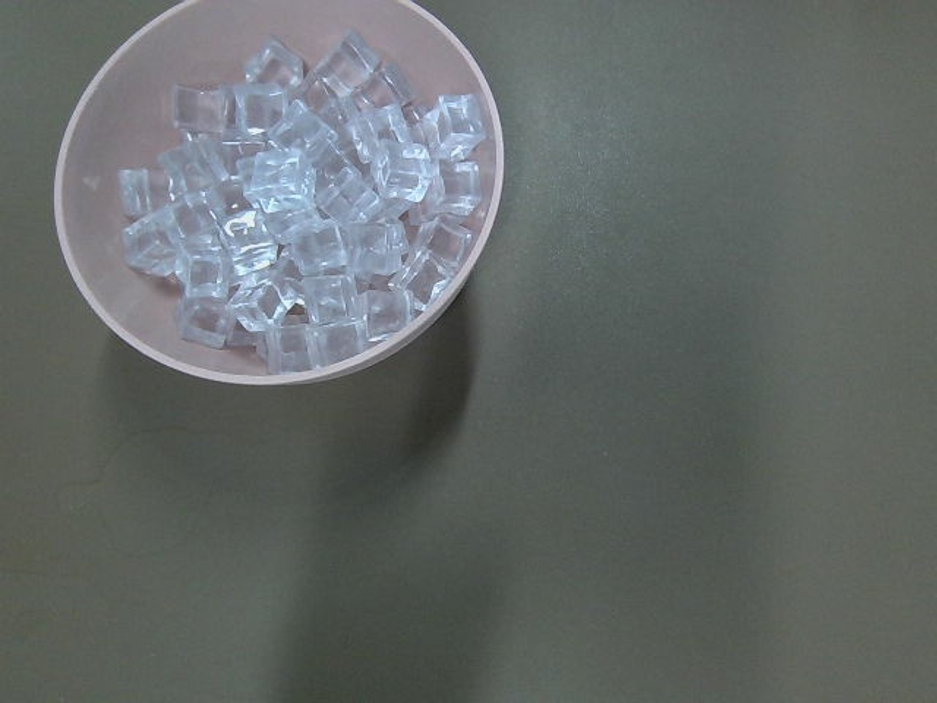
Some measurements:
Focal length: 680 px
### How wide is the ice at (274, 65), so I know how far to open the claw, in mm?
I'd put it at 25 millimetres.

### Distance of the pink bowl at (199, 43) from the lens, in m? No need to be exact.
The pink bowl at (199, 43) sits about 0.34 metres away.

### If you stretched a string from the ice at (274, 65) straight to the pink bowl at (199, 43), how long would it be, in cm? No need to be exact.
About 4 centimetres, straight-line.

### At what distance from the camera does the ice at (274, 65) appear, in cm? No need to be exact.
About 35 centimetres from the camera.

